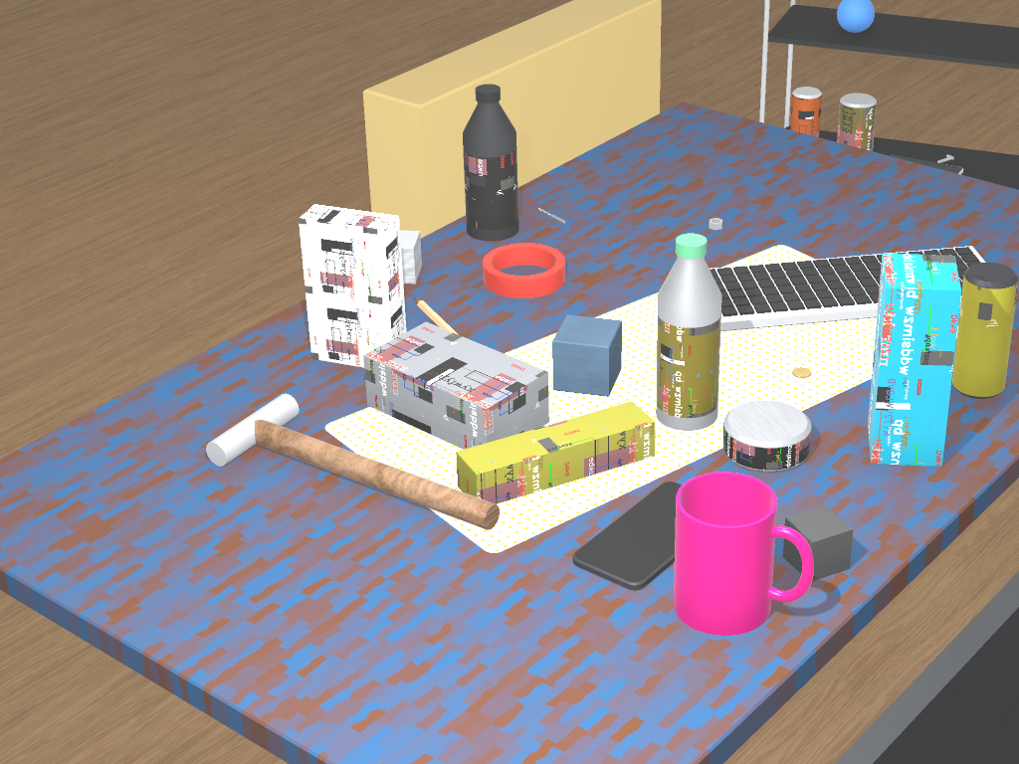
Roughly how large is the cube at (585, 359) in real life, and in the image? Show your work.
Real size ≈ 8.1 cm
Edges: (582, 393), (591, 317)
Size in the image = √((591 − 582)² + (393 − 317)²) = 77 px
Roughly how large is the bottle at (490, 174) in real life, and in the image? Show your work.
Real size ≈ 19.1 cm
Edges: (487, 84), (493, 240)
Size in the image = √((493 − 487)² + (240 − 84)²) = 156 px
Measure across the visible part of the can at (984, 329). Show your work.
Real size ≈ 14.1 cm
Edges: (976, 398), (993, 263)
Size in the image = √((993 − 976)² + (398 − 263)²) = 136 px
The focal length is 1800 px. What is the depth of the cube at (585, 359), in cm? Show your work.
Depth = focal length × real size ÷ size in the image = 1800 × 8.1 ÷ 77 = 189.4 cm
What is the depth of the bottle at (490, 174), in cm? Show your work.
Depth = focal length × real size ÷ size in the image = 1800 × 19.1 ÷ 156 = 220.4 cm
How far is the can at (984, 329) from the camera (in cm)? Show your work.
Depth = focal length × real size ÷ size in the image = 1800 × 14.1 ÷ 136 = 186.6 cm
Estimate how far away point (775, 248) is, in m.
2.16
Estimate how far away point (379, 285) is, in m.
1.88
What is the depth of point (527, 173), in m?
3.12
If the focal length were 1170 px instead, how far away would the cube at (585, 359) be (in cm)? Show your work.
Depth = focal length × real size ÷ size in the image = 1170 × 8.1 ÷ 77 = 123.1 cm
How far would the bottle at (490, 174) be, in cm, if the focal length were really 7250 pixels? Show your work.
Depth = focal length × real size ÷ size in the image = 7250 × 19.1 ÷ 156 = 887.7 cm
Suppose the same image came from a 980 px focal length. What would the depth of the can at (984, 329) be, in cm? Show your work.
Depth = focal length × real size ÷ size in the image = 980 × 14.1 ÷ 136 = 101.6 cm
